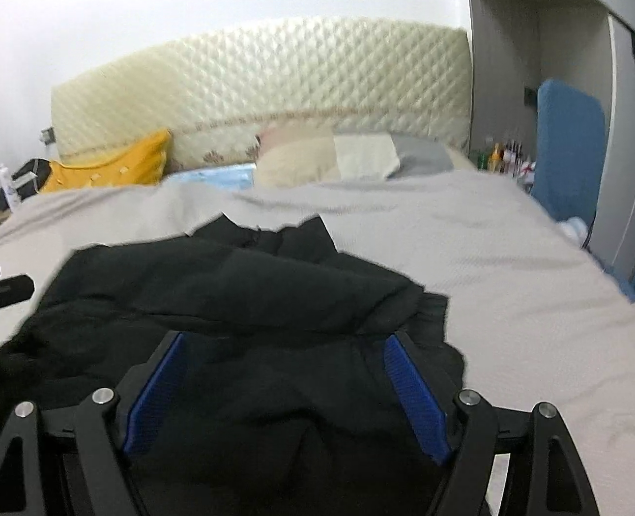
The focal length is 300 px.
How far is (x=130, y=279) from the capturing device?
238mm

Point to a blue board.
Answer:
(568, 148)

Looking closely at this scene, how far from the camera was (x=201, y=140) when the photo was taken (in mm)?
980

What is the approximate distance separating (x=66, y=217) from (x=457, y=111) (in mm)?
1366

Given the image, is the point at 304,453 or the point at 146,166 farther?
the point at 146,166

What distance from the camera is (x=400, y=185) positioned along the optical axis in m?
0.661

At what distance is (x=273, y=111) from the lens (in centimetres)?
94.3

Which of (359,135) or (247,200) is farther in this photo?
(359,135)

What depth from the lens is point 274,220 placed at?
22.44 inches

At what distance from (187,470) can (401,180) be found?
684 mm

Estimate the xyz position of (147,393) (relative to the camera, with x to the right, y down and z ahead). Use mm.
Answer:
(-46, 38, 68)

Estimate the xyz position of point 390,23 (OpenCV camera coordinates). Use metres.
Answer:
(0.278, -0.790, 0.781)

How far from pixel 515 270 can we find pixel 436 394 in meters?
0.449

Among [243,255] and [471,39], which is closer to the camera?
[243,255]

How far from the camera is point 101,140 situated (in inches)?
36.61

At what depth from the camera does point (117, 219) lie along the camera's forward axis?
0.598 m

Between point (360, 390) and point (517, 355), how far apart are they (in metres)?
0.252

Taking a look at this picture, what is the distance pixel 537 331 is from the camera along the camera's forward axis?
1.033 ft
